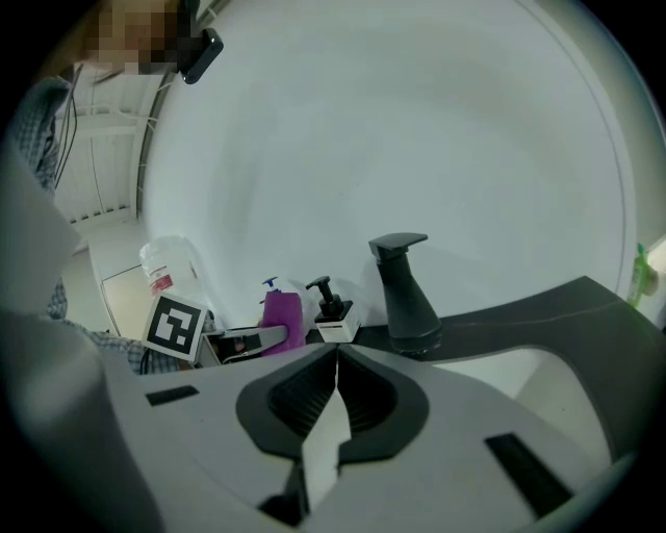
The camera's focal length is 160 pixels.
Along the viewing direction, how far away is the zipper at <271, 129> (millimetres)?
Zipper not found.
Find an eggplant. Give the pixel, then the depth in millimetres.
Not in the image.
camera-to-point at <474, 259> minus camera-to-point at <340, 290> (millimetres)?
-128
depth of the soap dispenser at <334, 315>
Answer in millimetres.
305
